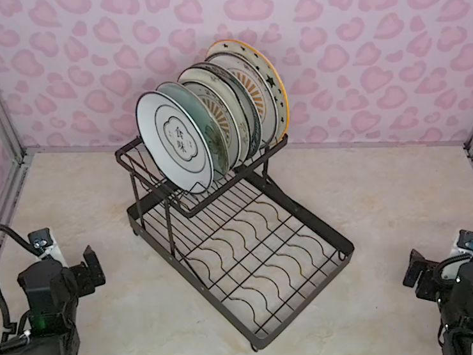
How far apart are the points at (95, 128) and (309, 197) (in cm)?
56.2
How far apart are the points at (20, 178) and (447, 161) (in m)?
1.076
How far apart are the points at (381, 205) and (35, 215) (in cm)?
80.9
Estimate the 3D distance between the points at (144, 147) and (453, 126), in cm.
81.1
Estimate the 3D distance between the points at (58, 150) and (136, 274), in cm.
44.8
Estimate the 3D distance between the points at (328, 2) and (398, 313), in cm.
64.2
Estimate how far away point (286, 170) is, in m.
1.189
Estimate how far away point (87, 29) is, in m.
1.016
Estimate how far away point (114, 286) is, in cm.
98.3
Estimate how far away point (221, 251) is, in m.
1.029
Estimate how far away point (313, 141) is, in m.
1.256
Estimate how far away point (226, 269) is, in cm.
98.2
